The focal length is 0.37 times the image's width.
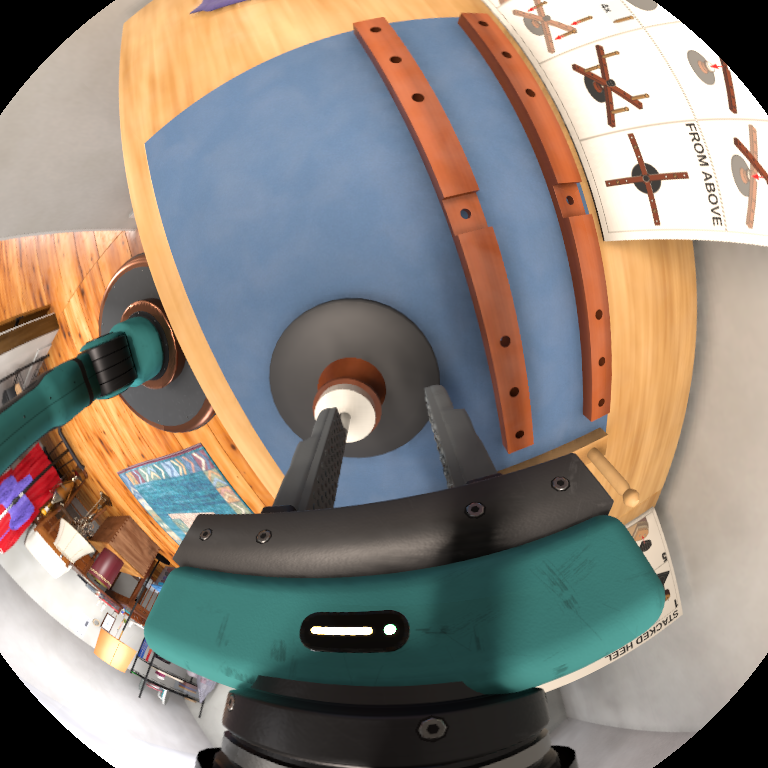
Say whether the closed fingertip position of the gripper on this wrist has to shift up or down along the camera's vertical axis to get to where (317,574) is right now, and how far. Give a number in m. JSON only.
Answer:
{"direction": "down", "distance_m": 0.023}

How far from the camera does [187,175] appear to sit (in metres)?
0.170

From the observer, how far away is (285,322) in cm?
23.2

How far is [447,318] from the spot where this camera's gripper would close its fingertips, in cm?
12.0

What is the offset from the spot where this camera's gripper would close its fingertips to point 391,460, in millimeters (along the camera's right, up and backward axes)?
(8, -65, -138)

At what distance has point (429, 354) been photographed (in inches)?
9.22

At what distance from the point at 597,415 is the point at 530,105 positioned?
1.050ft

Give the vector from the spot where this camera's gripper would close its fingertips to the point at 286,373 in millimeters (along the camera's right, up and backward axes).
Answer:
(-85, 25, -85)

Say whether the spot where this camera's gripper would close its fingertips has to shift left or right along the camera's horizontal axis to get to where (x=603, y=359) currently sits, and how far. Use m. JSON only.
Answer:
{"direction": "right", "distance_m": 0.226}

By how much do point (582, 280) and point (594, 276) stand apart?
0.051 feet

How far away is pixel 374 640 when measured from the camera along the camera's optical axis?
32mm

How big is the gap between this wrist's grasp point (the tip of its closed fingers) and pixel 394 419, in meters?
0.105

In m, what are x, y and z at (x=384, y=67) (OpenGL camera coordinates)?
(0.000, 0.258, -0.125)

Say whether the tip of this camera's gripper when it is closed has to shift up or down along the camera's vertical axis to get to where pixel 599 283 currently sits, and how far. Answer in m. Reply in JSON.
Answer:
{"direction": "up", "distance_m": 0.109}

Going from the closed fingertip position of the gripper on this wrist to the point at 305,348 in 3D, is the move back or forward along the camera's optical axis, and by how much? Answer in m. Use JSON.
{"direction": "forward", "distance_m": 0.076}

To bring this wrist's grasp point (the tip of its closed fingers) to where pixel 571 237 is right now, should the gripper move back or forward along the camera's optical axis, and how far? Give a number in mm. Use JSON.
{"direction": "forward", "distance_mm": 34}

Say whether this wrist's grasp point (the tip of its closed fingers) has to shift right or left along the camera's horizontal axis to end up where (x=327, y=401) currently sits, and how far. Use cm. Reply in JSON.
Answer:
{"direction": "left", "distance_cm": 4.0}

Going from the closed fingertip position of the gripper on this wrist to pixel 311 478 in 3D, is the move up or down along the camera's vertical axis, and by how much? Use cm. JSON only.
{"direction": "down", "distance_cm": 1.9}

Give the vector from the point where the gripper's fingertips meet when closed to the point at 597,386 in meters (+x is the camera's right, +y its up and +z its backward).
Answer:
(0.224, 0.013, -0.086)
